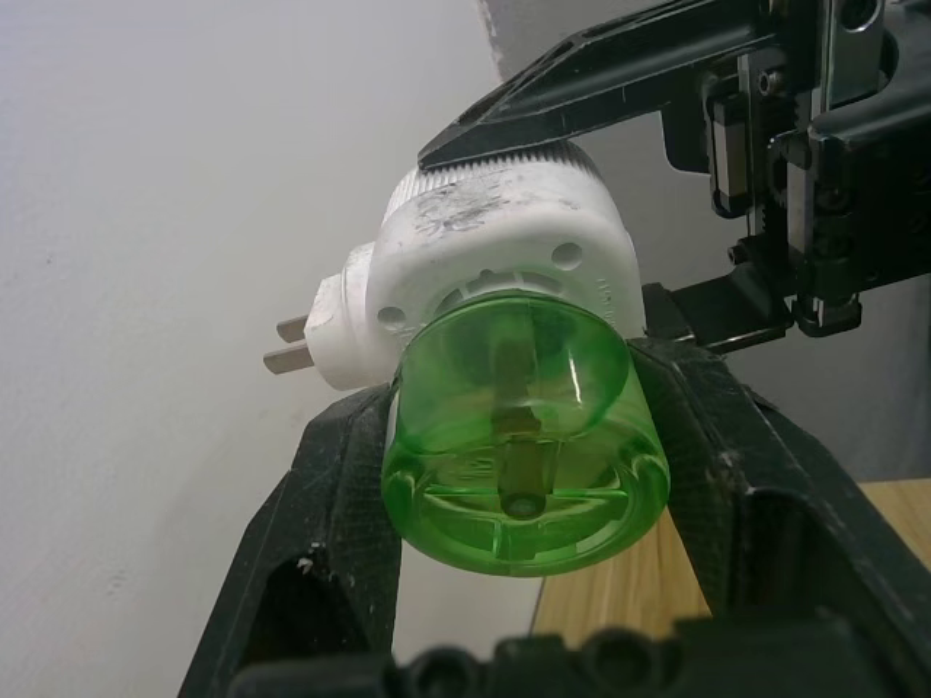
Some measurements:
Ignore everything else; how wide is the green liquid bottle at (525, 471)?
3.8 centimetres
